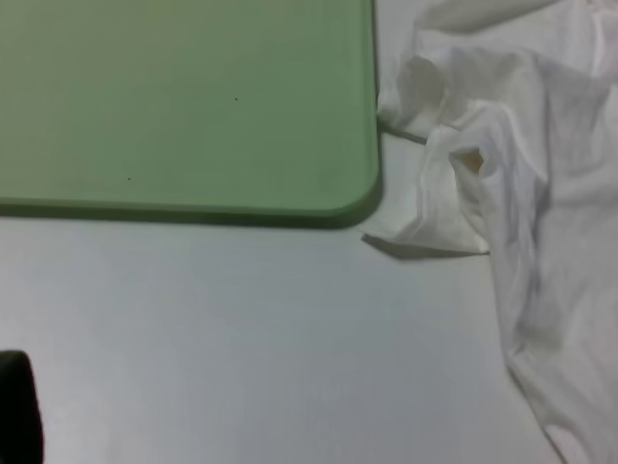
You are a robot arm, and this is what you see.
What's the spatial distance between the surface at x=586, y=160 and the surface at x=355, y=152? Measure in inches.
5.4 inches
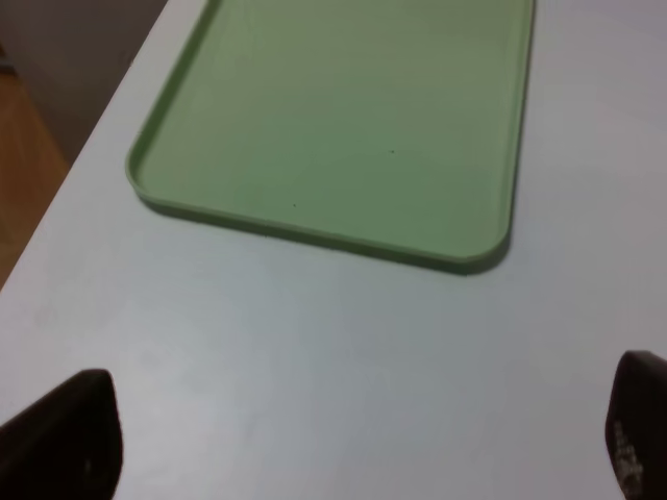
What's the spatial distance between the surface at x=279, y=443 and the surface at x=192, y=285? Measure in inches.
4.4 inches
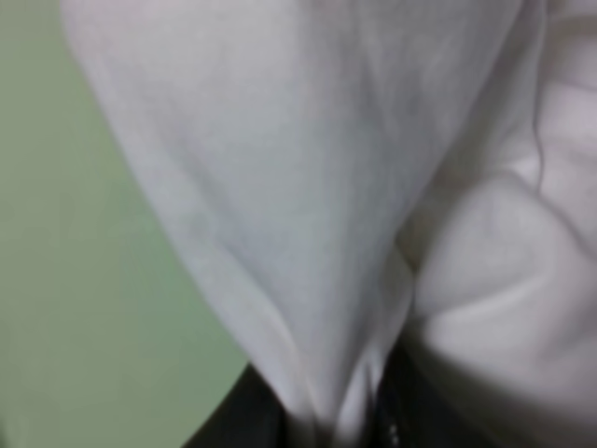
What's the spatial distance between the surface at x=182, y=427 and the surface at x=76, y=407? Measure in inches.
1.8 inches
